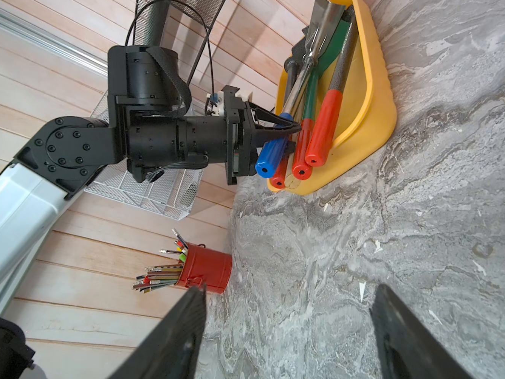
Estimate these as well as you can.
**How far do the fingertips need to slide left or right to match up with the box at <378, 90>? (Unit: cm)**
Something like 10.5 cm right.

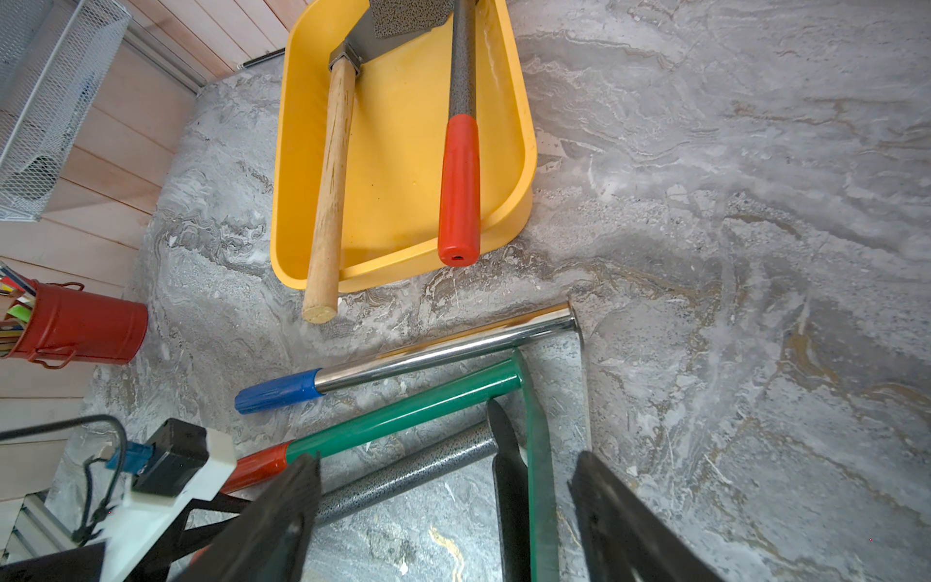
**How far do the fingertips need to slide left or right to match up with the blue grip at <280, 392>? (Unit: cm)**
Something like 16.7 cm left.

